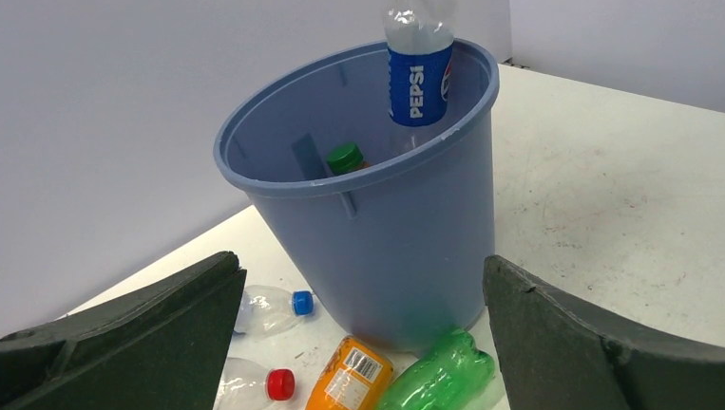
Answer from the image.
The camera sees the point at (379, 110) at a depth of 0.475 meters.
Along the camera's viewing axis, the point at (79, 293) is 0.686 meters out.
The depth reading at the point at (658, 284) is 0.434 meters.
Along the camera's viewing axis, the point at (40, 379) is 0.062 meters out.
